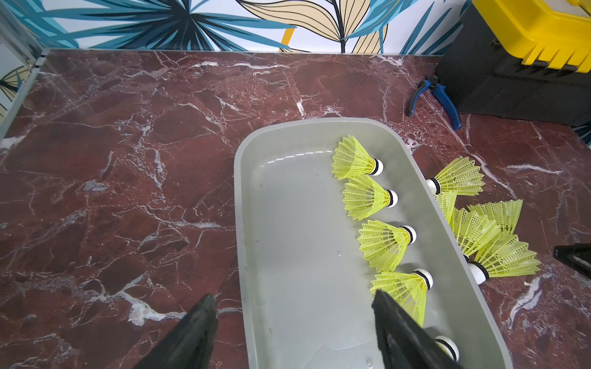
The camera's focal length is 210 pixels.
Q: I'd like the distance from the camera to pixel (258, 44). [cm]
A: 48.4
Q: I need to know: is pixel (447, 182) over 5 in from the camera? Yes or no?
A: Yes.
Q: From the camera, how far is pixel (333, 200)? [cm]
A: 32.5
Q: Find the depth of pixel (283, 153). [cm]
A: 34.0
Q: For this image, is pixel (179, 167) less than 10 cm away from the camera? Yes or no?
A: No.
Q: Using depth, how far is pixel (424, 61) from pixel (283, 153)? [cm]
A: 47.4
